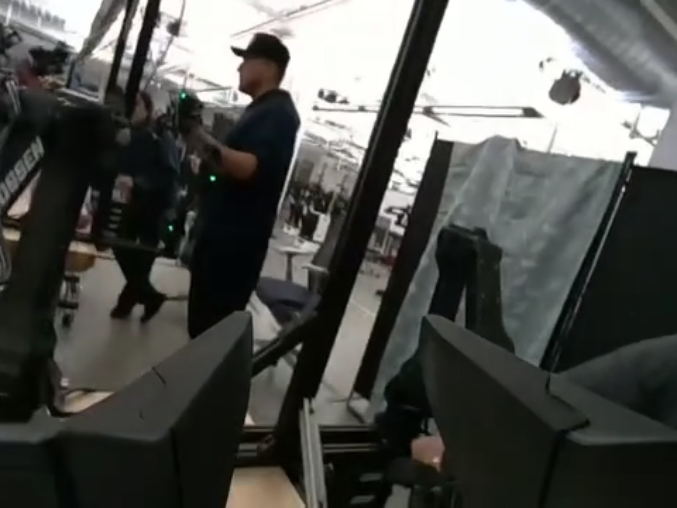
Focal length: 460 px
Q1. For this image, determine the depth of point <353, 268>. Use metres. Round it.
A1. 0.6 meters

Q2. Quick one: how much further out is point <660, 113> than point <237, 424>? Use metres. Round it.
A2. 3.5 meters

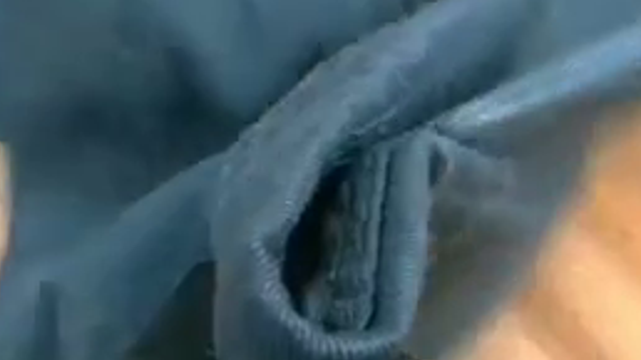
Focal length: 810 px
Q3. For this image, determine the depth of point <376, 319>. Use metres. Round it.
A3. 0.1 meters

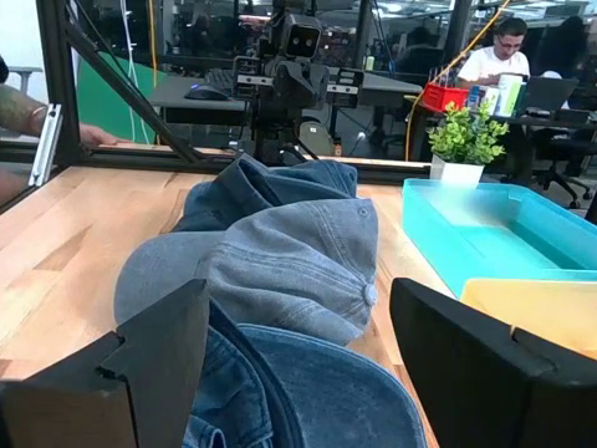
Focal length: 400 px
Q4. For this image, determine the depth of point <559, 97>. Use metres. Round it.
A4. 2.5 meters

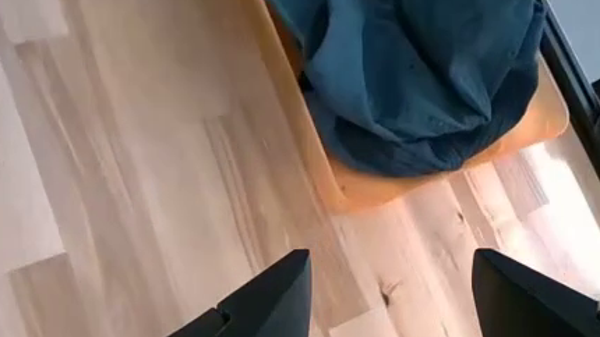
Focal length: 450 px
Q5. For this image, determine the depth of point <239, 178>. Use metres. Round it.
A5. 0.3 meters

